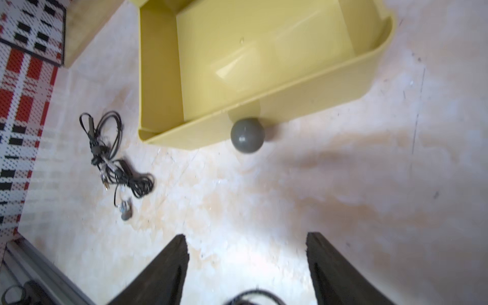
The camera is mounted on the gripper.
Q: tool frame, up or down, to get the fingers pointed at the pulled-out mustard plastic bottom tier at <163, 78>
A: Up
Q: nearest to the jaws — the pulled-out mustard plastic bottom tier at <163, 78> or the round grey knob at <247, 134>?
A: The round grey knob
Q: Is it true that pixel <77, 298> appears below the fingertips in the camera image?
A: Yes
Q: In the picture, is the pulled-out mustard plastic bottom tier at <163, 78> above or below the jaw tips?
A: Above
